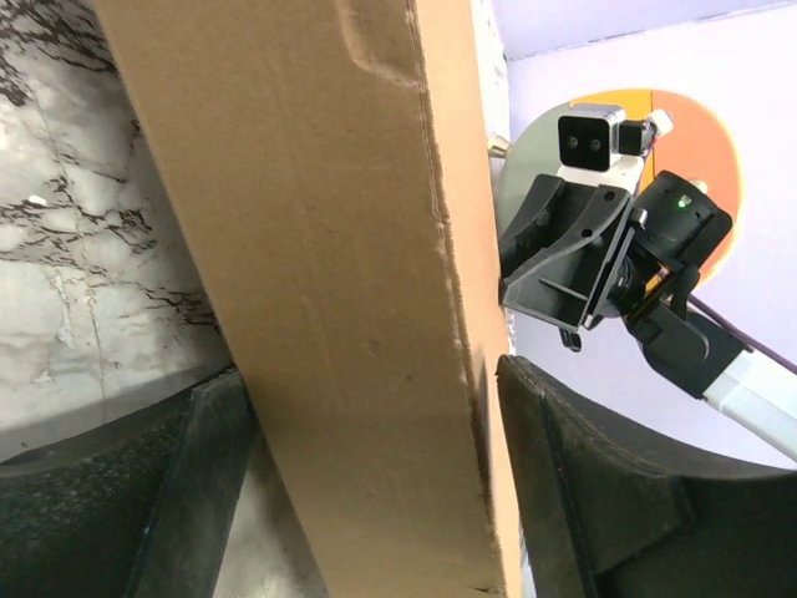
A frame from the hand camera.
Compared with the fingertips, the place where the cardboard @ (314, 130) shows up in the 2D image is higher.
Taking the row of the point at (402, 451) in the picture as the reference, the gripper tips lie above it.
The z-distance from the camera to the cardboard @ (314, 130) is 9.1cm.
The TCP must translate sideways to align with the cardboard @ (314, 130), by 0.9cm left.
